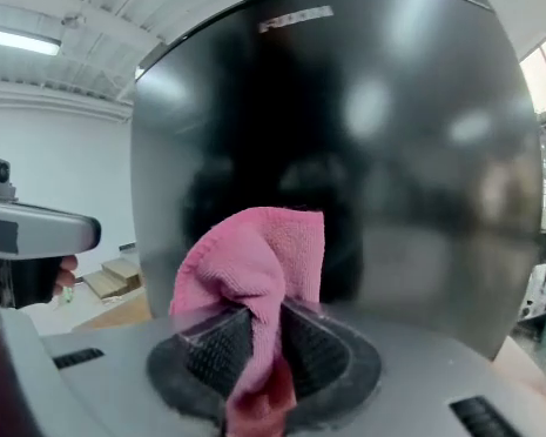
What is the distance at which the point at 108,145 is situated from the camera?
6.849ft

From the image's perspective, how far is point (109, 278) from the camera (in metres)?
1.792

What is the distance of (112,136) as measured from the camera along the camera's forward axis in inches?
83.17

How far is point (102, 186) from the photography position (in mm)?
2088

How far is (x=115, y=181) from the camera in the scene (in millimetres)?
2287

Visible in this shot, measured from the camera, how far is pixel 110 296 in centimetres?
153.5

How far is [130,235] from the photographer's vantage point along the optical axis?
2.598m

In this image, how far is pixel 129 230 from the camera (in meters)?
2.576

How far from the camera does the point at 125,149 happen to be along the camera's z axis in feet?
7.793
